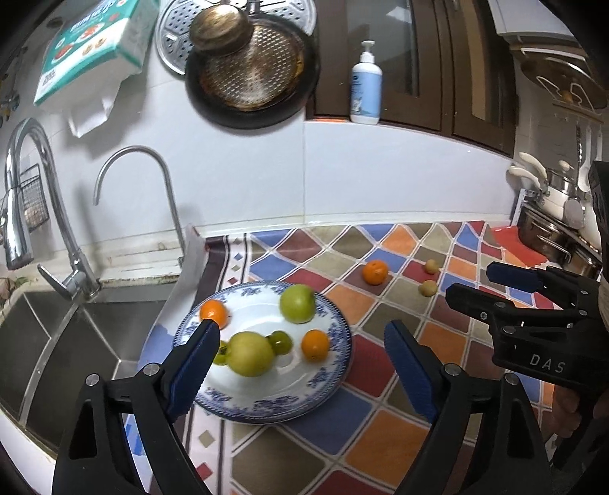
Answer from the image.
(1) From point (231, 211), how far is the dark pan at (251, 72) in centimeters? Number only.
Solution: 26.1
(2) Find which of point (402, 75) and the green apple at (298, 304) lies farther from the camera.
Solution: point (402, 75)
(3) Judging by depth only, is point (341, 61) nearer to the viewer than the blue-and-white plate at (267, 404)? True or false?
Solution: False.
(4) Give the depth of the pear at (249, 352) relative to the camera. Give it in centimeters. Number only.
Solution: 21.7
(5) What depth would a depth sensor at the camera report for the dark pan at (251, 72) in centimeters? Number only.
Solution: 27.0
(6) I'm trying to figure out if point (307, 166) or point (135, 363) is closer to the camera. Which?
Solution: point (135, 363)
